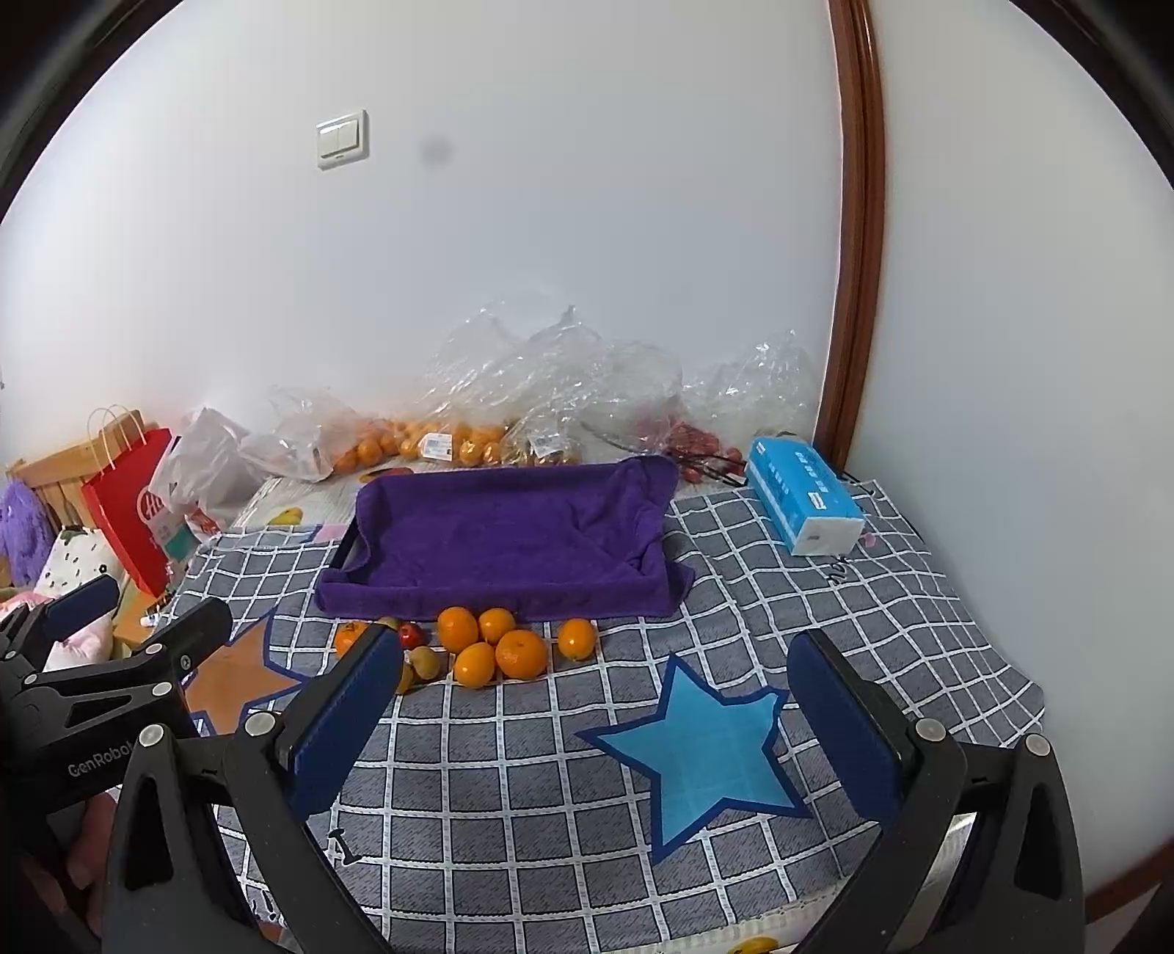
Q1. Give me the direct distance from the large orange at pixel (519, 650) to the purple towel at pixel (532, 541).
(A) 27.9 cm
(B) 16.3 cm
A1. B

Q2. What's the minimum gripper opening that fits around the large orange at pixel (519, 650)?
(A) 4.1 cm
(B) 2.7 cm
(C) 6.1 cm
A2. A

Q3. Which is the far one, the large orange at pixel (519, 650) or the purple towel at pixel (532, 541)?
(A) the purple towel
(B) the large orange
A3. A

